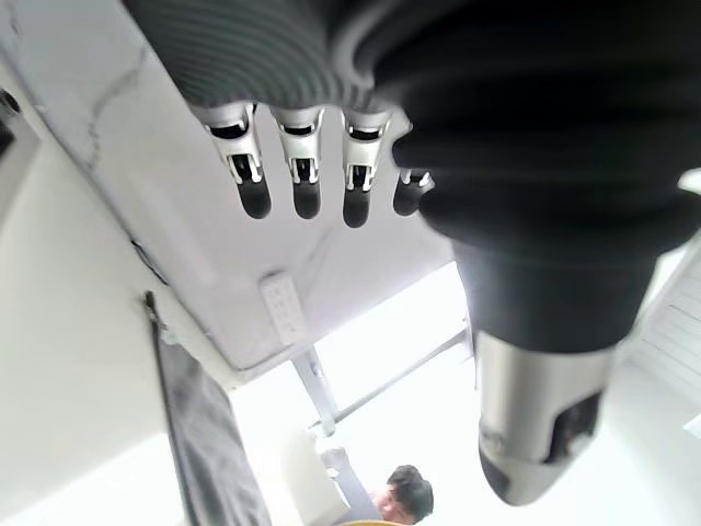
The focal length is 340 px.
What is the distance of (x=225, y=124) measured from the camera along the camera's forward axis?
0.128 meters

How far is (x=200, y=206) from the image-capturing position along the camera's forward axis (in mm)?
624

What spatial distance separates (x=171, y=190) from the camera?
1.920ft

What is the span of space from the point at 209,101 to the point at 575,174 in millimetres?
79

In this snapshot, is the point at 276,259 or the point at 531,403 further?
the point at 276,259

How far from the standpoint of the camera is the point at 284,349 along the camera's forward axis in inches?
37.19

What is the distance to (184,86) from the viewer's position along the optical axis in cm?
8.1

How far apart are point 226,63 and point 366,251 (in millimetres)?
827

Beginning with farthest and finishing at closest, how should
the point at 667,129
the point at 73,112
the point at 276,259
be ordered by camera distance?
the point at 276,259, the point at 73,112, the point at 667,129

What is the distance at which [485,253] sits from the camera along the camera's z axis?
63mm

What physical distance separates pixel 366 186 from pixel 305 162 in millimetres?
32

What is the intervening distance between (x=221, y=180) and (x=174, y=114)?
0.121 metres

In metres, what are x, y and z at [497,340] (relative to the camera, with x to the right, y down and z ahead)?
(0.028, 0.011, 0.066)

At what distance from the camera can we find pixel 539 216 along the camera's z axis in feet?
0.181

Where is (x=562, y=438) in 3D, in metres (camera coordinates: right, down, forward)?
(0.040, 0.030, 0.067)

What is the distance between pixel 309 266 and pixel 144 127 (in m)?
0.418

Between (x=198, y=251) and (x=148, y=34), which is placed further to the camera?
(x=198, y=251)

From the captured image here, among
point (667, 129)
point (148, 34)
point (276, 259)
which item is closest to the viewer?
point (667, 129)

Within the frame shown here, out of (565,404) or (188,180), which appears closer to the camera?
(565,404)

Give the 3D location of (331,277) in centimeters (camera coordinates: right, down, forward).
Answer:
(-6.2, -1.5, 88.5)

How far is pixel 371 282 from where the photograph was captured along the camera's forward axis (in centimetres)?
97.2

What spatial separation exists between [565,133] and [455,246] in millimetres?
27

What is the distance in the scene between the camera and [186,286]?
0.684 m
